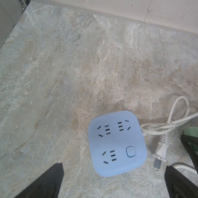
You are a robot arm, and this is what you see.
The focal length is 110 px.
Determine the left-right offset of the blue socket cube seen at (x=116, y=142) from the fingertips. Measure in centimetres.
0.6 to the right
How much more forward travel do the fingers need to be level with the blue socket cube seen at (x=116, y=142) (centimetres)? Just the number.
8.6
